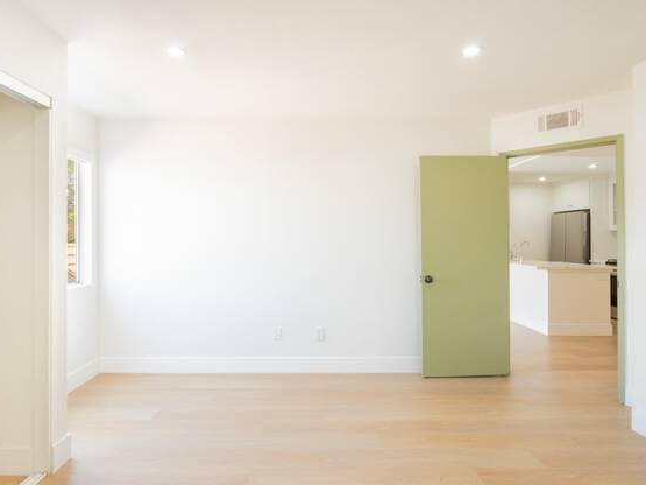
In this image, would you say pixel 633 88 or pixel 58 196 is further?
pixel 633 88

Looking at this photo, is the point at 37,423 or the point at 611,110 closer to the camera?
the point at 37,423

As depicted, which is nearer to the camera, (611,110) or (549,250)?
(611,110)

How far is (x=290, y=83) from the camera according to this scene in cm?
332

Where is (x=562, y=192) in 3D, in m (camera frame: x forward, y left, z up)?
(8.60, -4.69, 0.97)

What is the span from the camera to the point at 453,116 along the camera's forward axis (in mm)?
4195

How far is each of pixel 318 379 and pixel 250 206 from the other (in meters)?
1.76

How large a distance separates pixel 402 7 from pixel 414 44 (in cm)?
45

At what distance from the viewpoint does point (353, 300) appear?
429cm

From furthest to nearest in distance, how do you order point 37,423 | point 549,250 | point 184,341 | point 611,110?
point 549,250
point 184,341
point 611,110
point 37,423

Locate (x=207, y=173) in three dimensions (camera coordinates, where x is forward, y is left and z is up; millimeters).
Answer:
(4234, 1125, 676)

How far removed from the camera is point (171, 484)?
229 cm

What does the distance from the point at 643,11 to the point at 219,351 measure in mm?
4030

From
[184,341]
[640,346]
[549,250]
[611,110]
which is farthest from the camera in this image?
[549,250]

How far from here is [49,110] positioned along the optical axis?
2.39 meters

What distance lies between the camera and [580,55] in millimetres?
2885

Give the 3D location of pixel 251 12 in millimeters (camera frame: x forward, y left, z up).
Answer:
(2299, 376, 1216)

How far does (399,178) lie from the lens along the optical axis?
14.1ft

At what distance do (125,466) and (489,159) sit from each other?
12.4ft

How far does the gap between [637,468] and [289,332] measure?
2.79 metres

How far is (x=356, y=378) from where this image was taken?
13.5 ft

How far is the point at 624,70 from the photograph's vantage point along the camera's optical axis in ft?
10.3

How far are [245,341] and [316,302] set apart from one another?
790 millimetres
